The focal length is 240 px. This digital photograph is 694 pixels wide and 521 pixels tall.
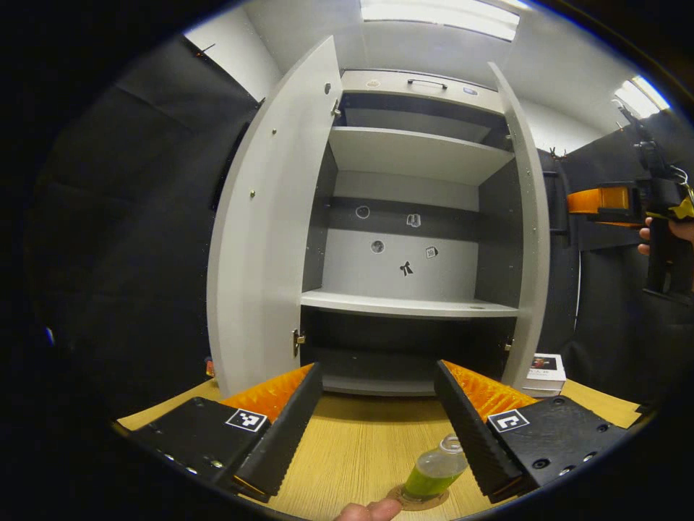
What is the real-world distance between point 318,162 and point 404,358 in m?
0.58

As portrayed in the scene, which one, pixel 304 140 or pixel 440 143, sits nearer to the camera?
pixel 304 140

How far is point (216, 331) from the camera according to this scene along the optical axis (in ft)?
0.59

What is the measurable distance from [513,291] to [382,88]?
0.68 meters

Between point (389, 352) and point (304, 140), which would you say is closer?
point (304, 140)

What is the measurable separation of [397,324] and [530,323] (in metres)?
0.38

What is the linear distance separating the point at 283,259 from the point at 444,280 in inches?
19.66

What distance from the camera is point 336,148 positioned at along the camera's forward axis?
0.57m

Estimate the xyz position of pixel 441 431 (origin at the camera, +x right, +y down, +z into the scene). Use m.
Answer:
(0.194, 0.445, 0.353)

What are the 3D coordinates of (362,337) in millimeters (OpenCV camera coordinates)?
(40, 256, 640)

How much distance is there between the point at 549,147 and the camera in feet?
2.59

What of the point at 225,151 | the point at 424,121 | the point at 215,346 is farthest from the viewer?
the point at 225,151

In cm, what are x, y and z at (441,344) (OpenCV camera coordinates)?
(27.7, 28.8, 61.0)

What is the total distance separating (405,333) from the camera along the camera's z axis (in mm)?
624

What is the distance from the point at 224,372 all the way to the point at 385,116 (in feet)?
2.52

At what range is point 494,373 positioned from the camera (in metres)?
0.39

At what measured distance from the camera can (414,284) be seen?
655mm

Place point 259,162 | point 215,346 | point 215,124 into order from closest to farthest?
1. point 215,346
2. point 259,162
3. point 215,124

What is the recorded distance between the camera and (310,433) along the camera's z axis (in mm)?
350

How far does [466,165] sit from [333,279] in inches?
21.39

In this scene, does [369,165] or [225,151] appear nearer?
[369,165]

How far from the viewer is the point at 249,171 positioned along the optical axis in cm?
20.7

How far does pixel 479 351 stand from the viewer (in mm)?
491
